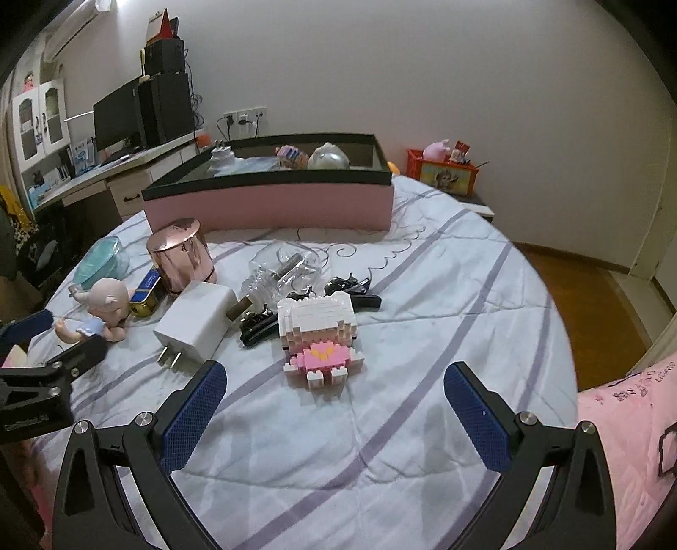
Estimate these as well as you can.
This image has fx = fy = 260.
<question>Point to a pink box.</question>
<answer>271,203</answer>
